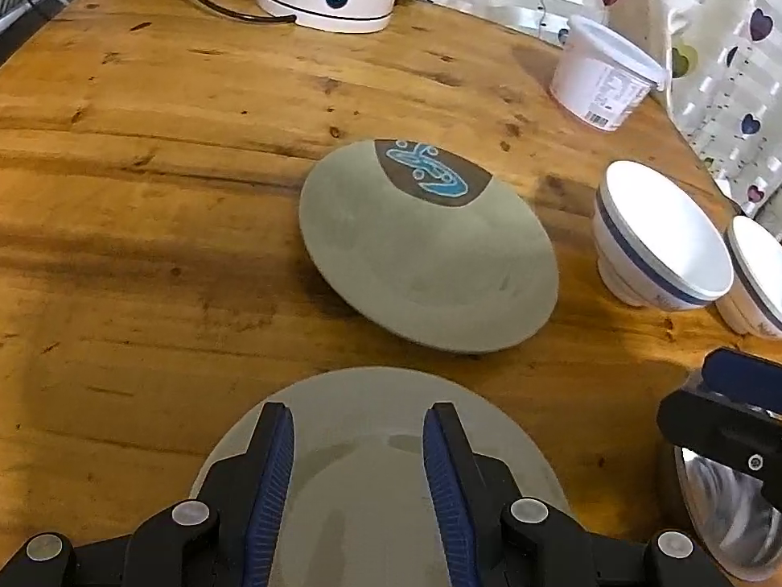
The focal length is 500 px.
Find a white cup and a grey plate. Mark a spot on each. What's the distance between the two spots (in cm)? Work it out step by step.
White cup: at (605, 73), depth ≈ 39.8 cm
Grey plate: at (413, 233), depth ≈ 27.1 cm
Offset in the image plane ≈ 27.5 cm
Depth offset = 39.8 − 27.1 = 12.7 cm
Distance = √(offset in the image plane² + depth offset²) = √(27.5² + 12.7²) = 30.3 cm
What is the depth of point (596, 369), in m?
0.258
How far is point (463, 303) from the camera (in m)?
0.250
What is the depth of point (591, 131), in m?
0.447
